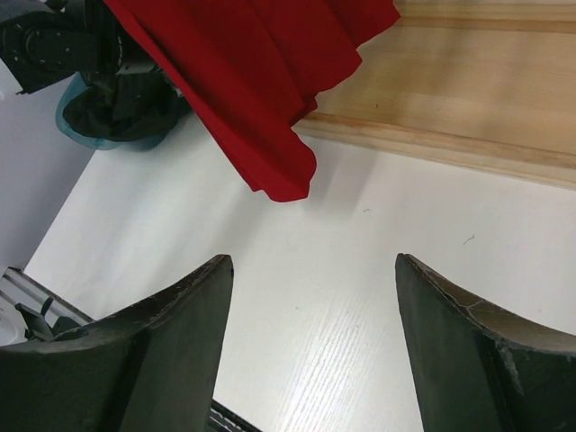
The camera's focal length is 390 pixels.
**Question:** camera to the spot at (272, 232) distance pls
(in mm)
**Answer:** ~569 millimetres

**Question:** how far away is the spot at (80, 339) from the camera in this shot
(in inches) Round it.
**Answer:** ~3 inches

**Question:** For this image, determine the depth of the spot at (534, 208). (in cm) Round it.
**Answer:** ~43 centimetres

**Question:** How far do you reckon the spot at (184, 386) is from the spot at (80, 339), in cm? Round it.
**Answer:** ~3 centimetres

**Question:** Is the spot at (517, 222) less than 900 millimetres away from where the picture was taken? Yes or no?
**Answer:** yes

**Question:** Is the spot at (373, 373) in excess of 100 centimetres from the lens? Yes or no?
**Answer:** no

